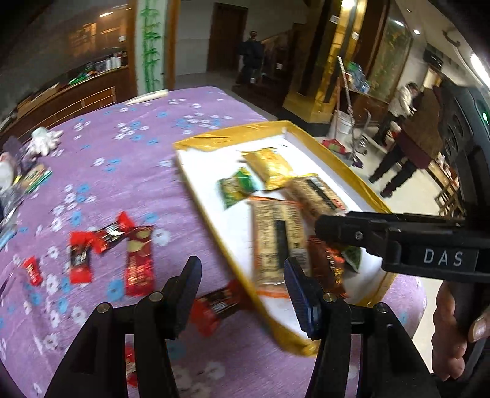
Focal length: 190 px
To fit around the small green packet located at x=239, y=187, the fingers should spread 5 cm.
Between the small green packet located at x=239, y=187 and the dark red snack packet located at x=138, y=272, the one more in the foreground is the dark red snack packet.
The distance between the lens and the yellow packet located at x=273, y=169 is 26 cm.
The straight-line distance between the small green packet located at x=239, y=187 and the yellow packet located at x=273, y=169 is 6 cm.
